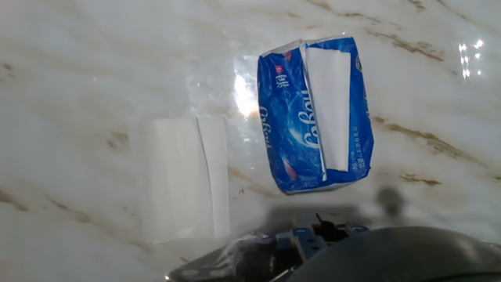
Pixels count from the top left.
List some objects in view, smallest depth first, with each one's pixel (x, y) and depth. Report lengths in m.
white tissue: [329, 71], 0.347 m
blue tissue pack: [291, 135], 0.350 m

